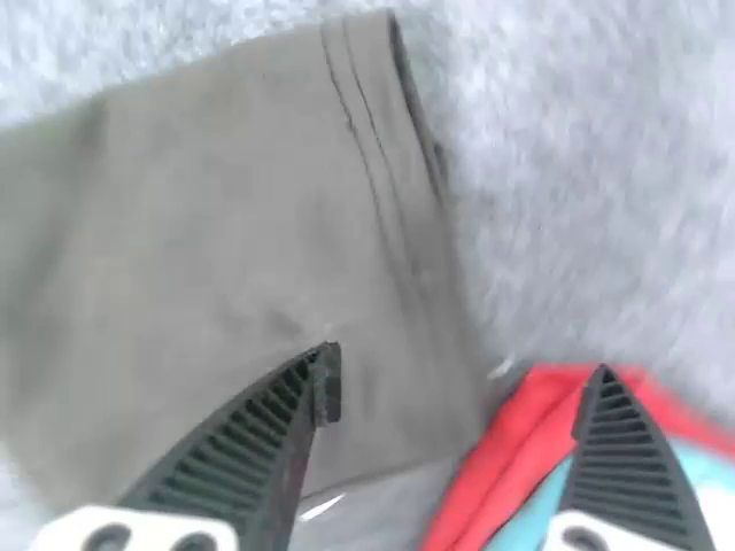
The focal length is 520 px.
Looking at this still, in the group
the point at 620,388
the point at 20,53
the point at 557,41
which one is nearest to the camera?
the point at 620,388

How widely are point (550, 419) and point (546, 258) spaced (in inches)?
2.40

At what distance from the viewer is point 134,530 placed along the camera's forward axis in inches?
2.77

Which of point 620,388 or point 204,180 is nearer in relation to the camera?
point 620,388

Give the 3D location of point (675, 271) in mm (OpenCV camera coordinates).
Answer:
(122, -2, 213)

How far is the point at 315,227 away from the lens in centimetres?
18.9

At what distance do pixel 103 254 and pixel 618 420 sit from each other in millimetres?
167

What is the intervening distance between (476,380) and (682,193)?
0.11m

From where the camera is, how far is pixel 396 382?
20.5cm

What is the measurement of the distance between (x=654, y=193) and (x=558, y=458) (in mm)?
109

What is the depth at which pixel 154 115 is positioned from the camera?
17.4 cm

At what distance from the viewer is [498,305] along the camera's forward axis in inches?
8.04

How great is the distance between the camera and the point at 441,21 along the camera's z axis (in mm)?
181

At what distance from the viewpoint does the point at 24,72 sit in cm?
16.5

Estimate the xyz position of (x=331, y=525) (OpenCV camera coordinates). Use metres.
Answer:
(-0.020, 0.103, 0.214)

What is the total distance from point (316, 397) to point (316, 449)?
0.322ft

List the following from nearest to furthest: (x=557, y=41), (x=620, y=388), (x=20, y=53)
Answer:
(x=620, y=388), (x=20, y=53), (x=557, y=41)

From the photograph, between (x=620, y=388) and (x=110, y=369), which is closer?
(x=620, y=388)

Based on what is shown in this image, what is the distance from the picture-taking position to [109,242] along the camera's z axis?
0.18 metres

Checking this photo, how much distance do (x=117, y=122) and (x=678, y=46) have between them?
204mm

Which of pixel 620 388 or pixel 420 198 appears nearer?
pixel 620 388

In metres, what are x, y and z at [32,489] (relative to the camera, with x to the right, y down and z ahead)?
(-0.130, 0.080, 0.194)

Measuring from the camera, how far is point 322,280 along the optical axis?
0.19 m
